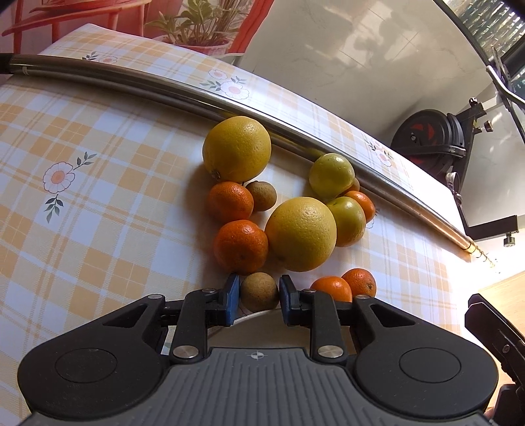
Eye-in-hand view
<question>Could you tell me the width of the large yellow fruit @ (301, 231)?</question>
<answer>0.052 meters</answer>
<question>What is the distance between the camera and the large yellow fruit @ (301, 231)?</question>
<answer>0.168 meters</answer>
<question>Next, the distance between the large yellow fruit @ (301, 231) and the long steel pipe @ (179, 95).</question>
<answer>0.179 meters</answer>
